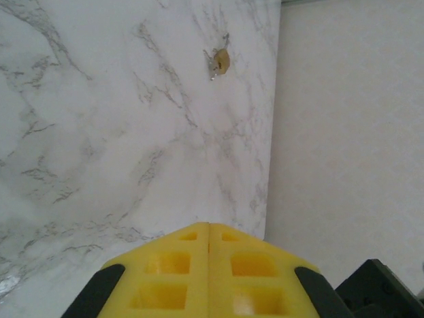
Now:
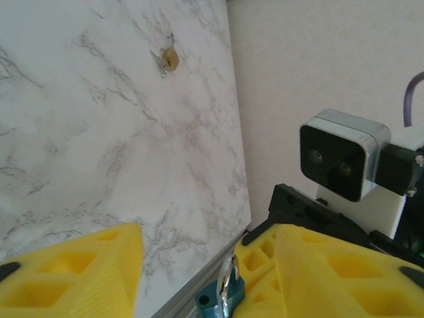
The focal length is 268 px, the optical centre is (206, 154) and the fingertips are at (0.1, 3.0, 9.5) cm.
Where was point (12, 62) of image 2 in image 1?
[63, 48]
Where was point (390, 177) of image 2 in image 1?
out of view
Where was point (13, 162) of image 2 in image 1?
[45, 164]
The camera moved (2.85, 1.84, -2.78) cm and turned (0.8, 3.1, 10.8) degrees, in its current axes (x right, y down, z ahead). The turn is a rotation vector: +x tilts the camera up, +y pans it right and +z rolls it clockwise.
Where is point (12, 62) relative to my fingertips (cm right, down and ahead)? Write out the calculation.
Match in image 1: (63, 48)
Lens distortion: small
With the camera's turn undone = (63, 48) rotated by (-0.8, -3.1, -10.8) degrees = (27, 80)
Parallax in y = 80 - 62 = 18 px
Pixels from centre = 80 - 154 = -74 px
Depth = (focal length * move down - pixels from centre * move ahead) / parallax = (268 * 1.84 - (-74) * (-2.78)) / 18 = (493.12 - 205.72) / 18 = 287.4 / 18 = 16.0 cm
Right of the camera: about -11.8 cm
Down from the camera: about -5.5 cm
Offset = (right, down, depth) - fingertips = (-11.8, -5.5, 16.0) - (0.1, 3.0, 9.5) = (-11.9, -8.5, 6.5) cm
Between the fingers? no
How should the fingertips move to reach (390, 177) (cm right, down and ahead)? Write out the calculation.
Match in image 1: out of view, so can't triangulate
Estimated depth: about 13.5 cm
Right of the camera = (x - centre x) * depth / focal length = (390 - 206) * 13.5 / 268 = 9.3 cm
Down from the camera = (y - centre y) * depth / focal length = (177 - 154) * 13.5 / 268 = 1.2 cm
Offset = (right, down, depth) - fingertips = (9.3, 1.2, 13.5) - (0.1, 3.0, 9.5) = (9.2, -1.8, 4.0) cm
Between the fingers? no
